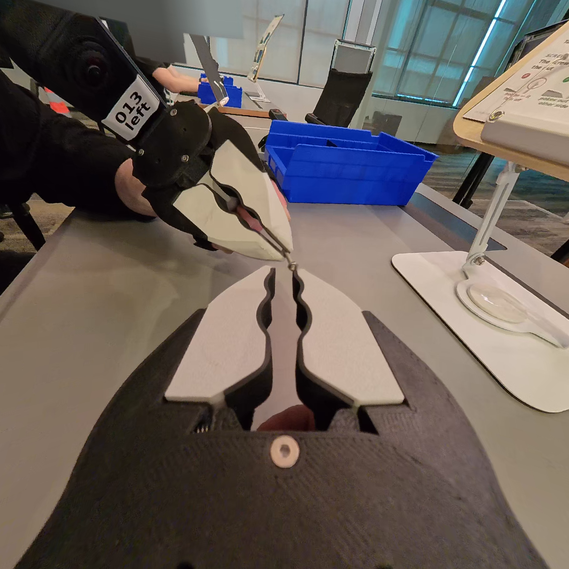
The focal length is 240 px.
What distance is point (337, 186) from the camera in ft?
1.47

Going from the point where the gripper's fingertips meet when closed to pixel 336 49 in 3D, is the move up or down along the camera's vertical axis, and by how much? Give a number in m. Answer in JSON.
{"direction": "up", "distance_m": 1.450}

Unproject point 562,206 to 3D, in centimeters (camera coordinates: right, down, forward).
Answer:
(385.3, -107.6, 330.3)

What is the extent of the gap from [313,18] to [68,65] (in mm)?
5624

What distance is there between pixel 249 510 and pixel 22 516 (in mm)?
169

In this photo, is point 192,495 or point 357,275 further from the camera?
point 357,275

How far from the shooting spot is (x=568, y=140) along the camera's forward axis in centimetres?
18.2

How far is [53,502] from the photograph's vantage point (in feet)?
0.42

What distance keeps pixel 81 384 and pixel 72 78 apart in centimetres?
18.9

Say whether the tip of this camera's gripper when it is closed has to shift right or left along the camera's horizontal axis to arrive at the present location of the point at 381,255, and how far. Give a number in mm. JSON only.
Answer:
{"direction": "right", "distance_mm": 143}

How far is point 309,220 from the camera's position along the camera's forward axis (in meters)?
0.41

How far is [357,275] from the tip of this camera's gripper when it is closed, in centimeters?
19.0

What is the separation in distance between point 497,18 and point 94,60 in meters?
7.11

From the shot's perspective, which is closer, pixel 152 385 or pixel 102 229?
pixel 152 385

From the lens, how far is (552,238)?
8.063ft

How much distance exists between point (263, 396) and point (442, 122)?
22.400ft

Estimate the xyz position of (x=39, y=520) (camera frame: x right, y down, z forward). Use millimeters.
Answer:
(-124, 120, 121)

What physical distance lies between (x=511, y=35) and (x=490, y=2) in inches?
30.86

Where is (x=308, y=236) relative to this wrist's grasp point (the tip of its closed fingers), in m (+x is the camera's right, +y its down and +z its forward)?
(0.037, -0.067, 0.226)

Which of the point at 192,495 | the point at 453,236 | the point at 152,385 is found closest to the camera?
the point at 192,495

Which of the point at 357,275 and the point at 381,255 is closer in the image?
the point at 357,275

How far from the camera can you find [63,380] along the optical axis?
17.2 centimetres

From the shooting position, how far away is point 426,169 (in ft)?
1.51

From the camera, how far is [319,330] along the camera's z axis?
0.282 ft

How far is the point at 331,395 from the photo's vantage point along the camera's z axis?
0.07 m

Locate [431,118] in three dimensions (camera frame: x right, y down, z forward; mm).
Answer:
(3017, -3406, 4886)

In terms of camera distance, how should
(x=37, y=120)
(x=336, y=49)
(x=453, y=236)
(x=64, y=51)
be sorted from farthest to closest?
(x=336, y=49), (x=453, y=236), (x=37, y=120), (x=64, y=51)
